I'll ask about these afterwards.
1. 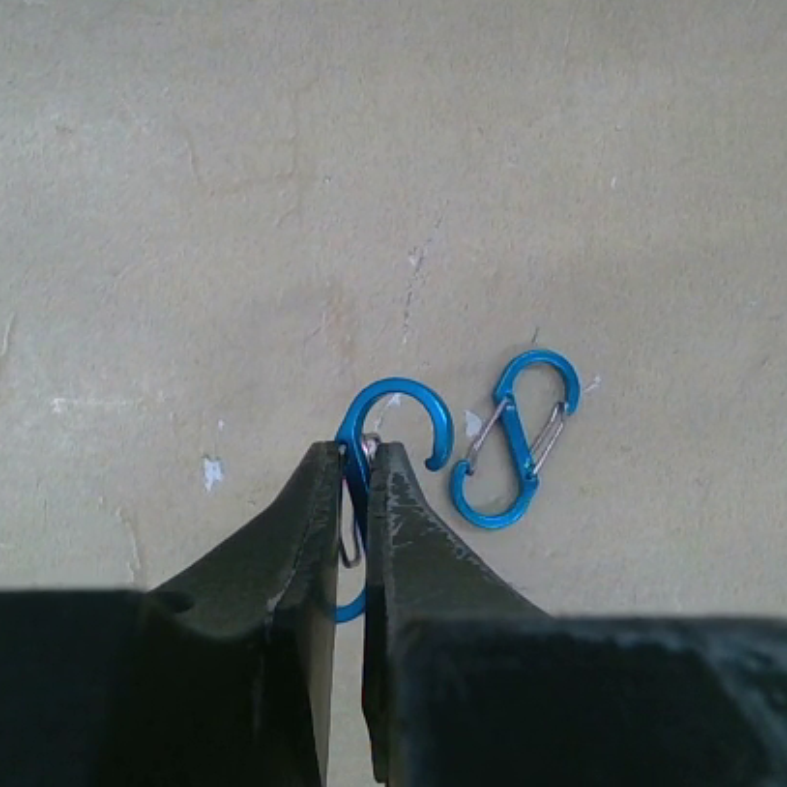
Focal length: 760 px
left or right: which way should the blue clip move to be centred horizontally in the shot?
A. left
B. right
A. left
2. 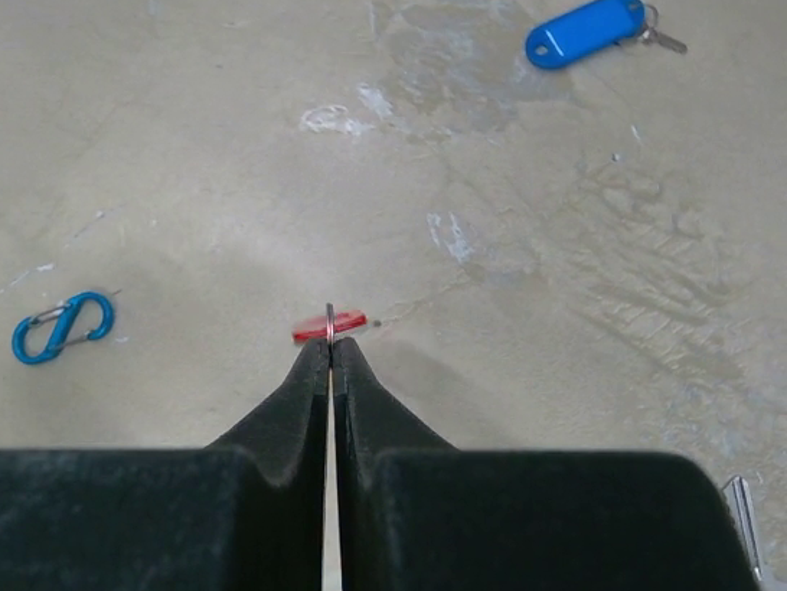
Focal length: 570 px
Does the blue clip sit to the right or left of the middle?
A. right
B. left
B. left
